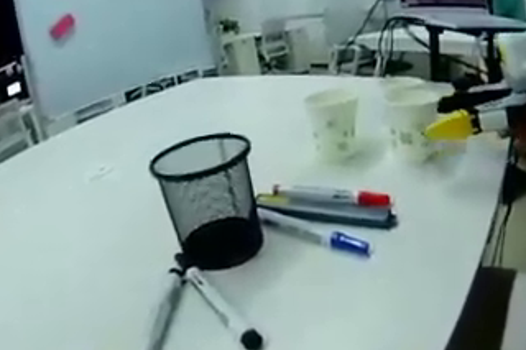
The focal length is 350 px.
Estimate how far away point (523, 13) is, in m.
1.095
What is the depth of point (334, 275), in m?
0.274
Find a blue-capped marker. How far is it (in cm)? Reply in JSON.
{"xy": [298, 229], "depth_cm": 32.7}
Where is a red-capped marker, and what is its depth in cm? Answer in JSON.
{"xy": [295, 193], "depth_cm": 38.4}
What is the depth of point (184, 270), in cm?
29.6
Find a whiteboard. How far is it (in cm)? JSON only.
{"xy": [104, 28], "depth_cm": 120.4}
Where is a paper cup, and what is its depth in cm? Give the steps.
Pixel: (331, 107)
Opposite edges: (311, 124), (354, 124)
Size in the image = 354 - 311 = 43 px
Physical size: about 5.6 cm
Depth = focal length * physical size / size in the image = 350 * 5.6 / 43 = 45.6 cm
